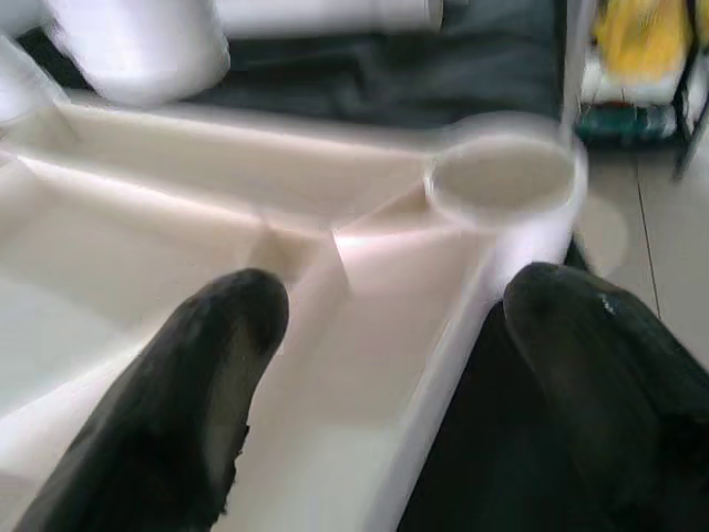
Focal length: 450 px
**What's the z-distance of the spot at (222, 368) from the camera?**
The spot at (222, 368) sits about 0.069 meters away.

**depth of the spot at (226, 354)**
Looks like 0.071 meters.

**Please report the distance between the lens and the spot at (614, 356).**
0.067 meters or so.

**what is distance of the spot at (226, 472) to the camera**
0.072 meters, roughly.

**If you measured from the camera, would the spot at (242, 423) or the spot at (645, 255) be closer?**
Pretty sure it's the spot at (242, 423).

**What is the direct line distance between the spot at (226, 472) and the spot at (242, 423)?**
My estimate is 0.010 meters.

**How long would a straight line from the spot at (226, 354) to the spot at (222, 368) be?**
Around 0.003 meters, point to point.

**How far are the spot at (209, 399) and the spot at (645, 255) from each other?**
Best guess: 0.960 meters.

